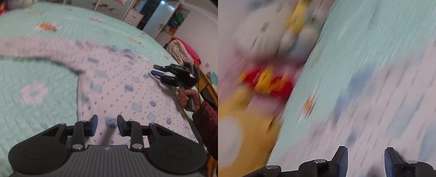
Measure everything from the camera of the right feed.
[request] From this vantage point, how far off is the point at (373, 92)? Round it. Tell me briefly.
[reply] 25cm.
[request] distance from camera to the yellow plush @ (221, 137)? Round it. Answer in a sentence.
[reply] The depth is 89cm.
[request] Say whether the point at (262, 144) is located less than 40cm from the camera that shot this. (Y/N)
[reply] N
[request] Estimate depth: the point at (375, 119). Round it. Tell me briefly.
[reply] Approximately 21cm.
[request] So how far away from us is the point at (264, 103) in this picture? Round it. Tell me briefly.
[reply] 126cm or so.
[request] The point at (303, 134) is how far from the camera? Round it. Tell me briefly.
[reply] Around 49cm.
